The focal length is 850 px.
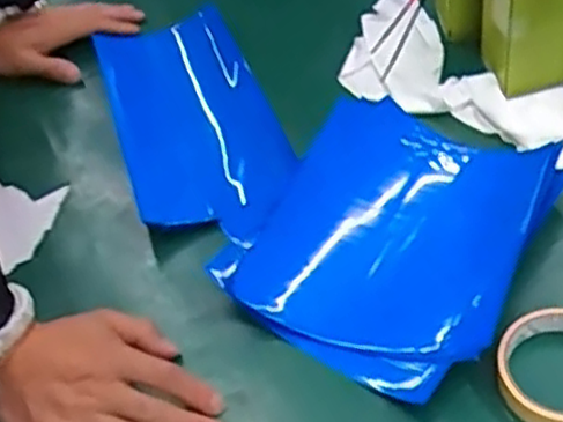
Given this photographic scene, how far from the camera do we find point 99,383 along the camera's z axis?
554 mm

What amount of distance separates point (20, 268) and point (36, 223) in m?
0.070

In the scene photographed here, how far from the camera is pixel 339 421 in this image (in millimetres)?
557

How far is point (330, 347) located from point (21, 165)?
1.250ft

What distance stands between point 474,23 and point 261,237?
34.4 cm

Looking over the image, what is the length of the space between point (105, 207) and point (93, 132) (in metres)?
0.097

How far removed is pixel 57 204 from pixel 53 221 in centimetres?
1.8

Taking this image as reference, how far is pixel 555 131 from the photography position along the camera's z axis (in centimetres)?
69.7

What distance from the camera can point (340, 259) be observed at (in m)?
0.599

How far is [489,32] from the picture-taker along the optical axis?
30.55 inches

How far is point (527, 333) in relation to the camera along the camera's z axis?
22.80 inches

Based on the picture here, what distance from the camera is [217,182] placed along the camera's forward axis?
3.114ft

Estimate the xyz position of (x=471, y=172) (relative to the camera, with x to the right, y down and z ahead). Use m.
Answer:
(0.140, -0.028, 0.620)

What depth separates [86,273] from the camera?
67.3cm

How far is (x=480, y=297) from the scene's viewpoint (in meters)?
0.602

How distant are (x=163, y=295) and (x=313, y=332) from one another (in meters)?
0.130

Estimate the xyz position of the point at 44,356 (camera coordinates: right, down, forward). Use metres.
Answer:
(-0.155, 0.096, 0.572)

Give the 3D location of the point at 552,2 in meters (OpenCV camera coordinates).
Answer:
(0.228, -0.175, 0.699)
